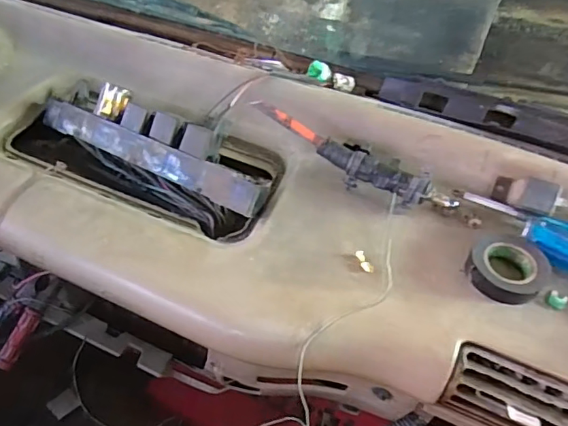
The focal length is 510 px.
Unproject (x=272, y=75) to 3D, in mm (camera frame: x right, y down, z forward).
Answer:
(-15, -143, 537)

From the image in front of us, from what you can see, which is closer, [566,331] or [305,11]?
[566,331]

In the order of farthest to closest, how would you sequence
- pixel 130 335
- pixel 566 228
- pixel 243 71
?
pixel 130 335 → pixel 243 71 → pixel 566 228

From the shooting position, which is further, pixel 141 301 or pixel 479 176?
pixel 479 176

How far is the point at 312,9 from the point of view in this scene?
1866mm

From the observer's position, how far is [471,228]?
0.469 meters

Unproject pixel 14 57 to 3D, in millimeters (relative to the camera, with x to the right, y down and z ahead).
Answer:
(-305, -176, 537)

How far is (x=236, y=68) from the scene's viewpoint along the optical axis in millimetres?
539

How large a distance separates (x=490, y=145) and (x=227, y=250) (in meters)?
0.259

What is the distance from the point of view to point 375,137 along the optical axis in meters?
0.525

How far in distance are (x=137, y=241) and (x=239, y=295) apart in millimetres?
100

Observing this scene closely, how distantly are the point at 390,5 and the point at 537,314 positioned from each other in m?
1.593

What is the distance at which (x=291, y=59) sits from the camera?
62.5 cm

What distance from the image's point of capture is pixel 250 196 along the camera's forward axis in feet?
1.443

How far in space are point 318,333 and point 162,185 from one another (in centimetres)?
21.2

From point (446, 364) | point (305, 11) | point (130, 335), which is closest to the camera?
point (446, 364)

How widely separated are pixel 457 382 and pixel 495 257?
11.5cm

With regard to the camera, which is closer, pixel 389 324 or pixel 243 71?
pixel 389 324

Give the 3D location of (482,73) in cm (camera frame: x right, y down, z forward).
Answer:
(71.4, -51.3, 201.6)

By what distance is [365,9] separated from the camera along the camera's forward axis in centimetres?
183.2

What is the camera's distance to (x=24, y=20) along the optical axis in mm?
570

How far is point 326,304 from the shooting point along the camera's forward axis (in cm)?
40.0

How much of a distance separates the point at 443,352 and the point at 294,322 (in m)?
0.111
